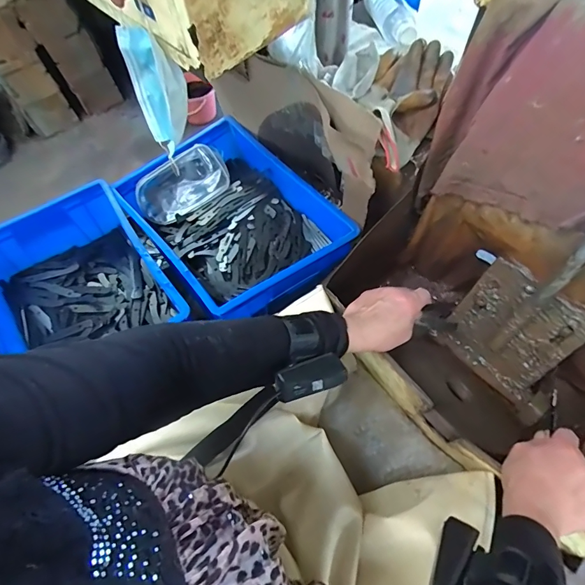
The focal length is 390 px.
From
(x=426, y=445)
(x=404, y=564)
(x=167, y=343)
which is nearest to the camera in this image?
(x=167, y=343)

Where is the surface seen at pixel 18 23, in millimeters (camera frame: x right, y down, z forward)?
(-1051, -1031, 1479)

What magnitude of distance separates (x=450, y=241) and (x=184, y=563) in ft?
1.782

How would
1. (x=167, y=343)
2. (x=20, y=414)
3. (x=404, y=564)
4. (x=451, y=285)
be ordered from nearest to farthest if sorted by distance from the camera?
(x=20, y=414), (x=167, y=343), (x=404, y=564), (x=451, y=285)

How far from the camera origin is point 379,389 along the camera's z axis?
0.575m

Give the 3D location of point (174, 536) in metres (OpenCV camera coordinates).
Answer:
(-0.071, 0.148, 0.233)

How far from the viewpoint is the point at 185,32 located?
0.442 meters

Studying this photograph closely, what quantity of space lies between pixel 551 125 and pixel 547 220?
10.6 cm

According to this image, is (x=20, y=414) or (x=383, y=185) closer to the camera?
(x=20, y=414)

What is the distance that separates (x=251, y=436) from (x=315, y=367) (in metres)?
0.127

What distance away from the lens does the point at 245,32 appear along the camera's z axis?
474 mm

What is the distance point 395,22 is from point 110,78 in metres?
1.543

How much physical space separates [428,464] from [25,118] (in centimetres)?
232.3

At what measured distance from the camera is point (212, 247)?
774 mm

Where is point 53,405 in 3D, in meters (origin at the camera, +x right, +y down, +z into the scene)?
(-0.147, 0.070, 0.238)

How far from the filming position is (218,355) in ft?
1.146

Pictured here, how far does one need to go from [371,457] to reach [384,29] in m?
0.728

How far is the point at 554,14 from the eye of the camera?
16.33 inches

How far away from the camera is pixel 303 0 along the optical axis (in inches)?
19.86

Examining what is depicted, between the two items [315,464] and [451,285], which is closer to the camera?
[315,464]

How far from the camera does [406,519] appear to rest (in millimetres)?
409

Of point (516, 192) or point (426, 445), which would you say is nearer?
point (516, 192)

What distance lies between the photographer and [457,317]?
0.612 m
